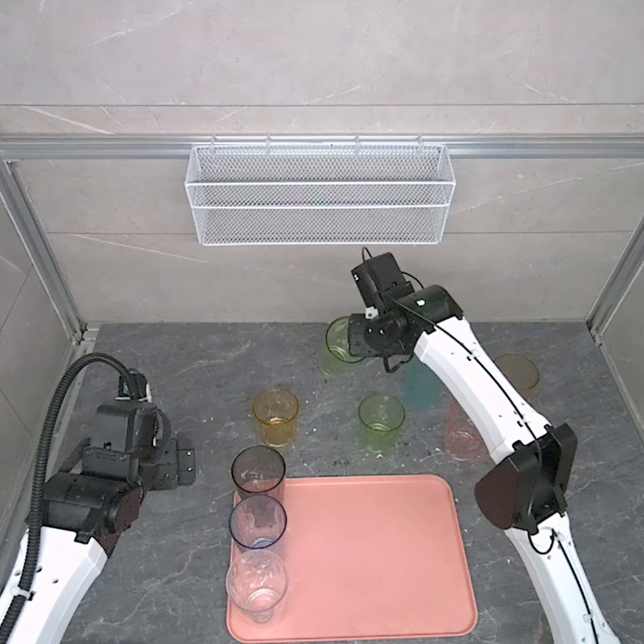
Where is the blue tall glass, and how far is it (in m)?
(256, 524), 0.860 m
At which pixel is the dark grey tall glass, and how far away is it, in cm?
(254, 465), 85.1 cm
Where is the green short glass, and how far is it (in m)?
(380, 421), 1.047 m
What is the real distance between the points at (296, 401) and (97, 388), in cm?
43.3
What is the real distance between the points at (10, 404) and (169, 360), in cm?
31.1
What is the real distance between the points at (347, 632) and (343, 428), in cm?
37.5
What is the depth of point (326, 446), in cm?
103.4
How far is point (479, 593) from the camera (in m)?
0.855
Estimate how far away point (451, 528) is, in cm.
92.0
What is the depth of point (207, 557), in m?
0.897
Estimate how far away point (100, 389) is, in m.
1.124
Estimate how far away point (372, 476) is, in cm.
100.4
